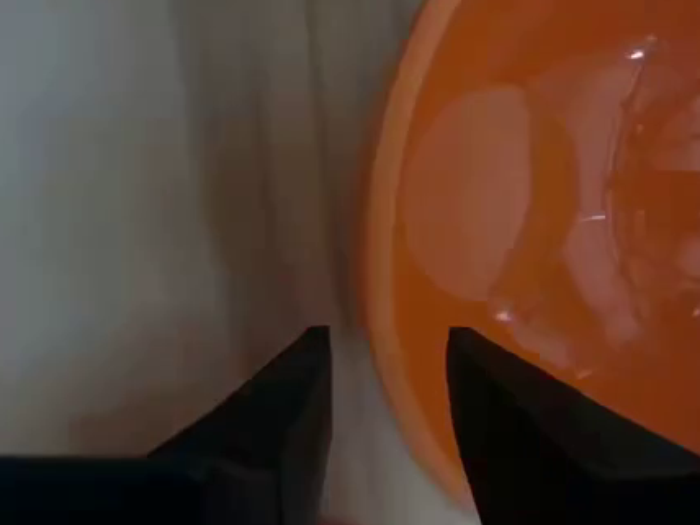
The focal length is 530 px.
(1) please estimate depth for the spot at pixel (264, 64)
(Unit: cm) A rough figure will do. Return JSON.
Solution: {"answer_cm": 19}
(2) The spot at pixel (23, 12) from the spot at pixel (349, 234), distance (cm)? A rough figure will do. Return JSON.
Solution: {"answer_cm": 13}
(3) Give me the depth of the spot at pixel (198, 8). (Unit: cm) A rough figure will do. Return JSON.
Solution: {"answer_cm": 18}
(4) Depth of the spot at pixel (211, 444) from the viewer (cm)? A rough figure will do. Return JSON.
Solution: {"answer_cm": 6}
(5) The spot at pixel (23, 12) is how far from the camera (cm)? A rough figure will do. Return JSON.
Solution: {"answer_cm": 15}
